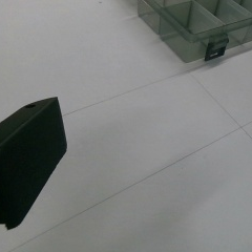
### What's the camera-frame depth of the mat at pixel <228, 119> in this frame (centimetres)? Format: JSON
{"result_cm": 21.9}

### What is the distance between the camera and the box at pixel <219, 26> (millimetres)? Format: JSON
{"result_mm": 240}

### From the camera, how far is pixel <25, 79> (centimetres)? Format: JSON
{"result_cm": 25.7}

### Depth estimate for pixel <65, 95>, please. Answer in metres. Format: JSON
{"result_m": 0.242}

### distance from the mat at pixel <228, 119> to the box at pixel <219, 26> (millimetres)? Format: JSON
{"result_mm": 106}

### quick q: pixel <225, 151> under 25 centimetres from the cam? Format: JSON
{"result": true}

